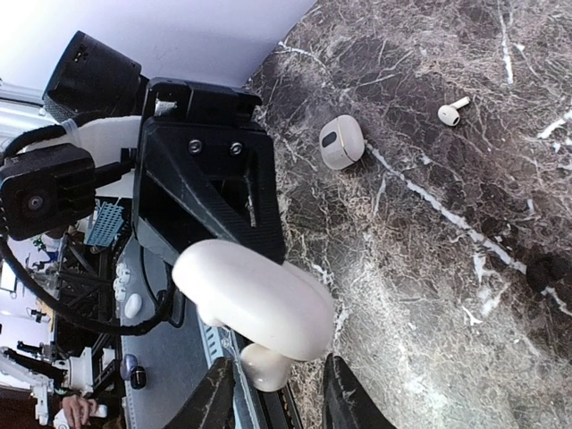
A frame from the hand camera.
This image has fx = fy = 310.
**Please report the distance between the lens and the point at 264,314. Report lengths in millimeters. Number only.**
78

**The marble table @ 465,295 is how far from the camera, in millimeters? Number only.**
180

**What is the distance between the camera and the closed white case @ 341,140, in millimeters? Number only.**
272

